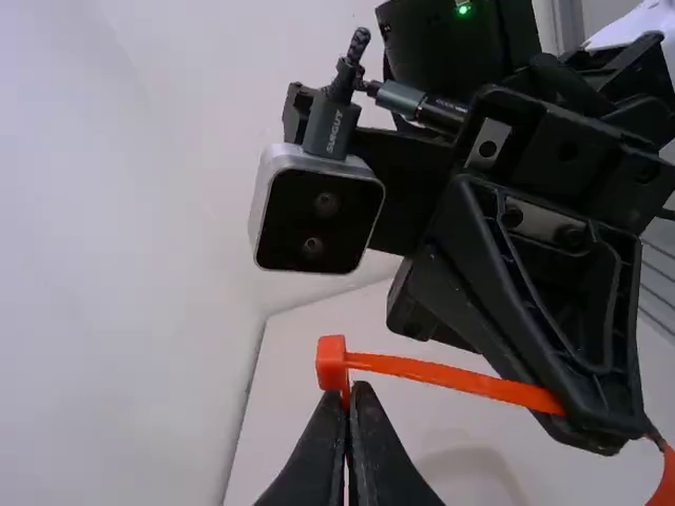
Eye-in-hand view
Question: Can you tell how far the spot at (15, 192) is from the camera? Tell me briefly.
Answer: The spot at (15, 192) sits 17.8 inches from the camera.

Question: How far back is the spot at (311, 312) relative to the spot at (164, 382), as seen by the camera? Tell me briefly.
Answer: The depth of the spot at (311, 312) exceeds that of the spot at (164, 382) by 15.6 inches.

Question: I want to know how far the spot at (288, 294) is from the camera. Tell me briefly.
Answer: From the viewpoint of this photo, the spot at (288, 294) is 39.8 inches away.

